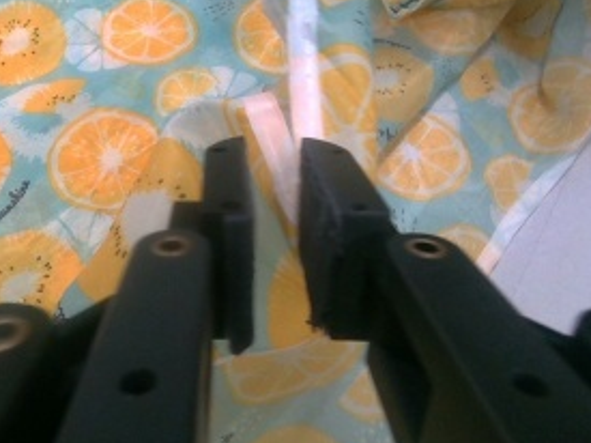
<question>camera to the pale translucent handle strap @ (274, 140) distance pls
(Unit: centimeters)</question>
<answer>The depth is 13.7 cm.</answer>
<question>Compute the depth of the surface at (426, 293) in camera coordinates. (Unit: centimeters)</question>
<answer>Close to 7.1 cm.</answer>
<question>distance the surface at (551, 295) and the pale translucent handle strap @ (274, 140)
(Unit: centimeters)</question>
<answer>~13.5 cm</answer>
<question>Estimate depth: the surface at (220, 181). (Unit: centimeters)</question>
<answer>It's 9.8 cm away.</answer>
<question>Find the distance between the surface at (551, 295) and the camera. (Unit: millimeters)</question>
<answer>I'd estimate 199 mm.</answer>
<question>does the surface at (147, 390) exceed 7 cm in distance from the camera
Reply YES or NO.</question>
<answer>NO</answer>
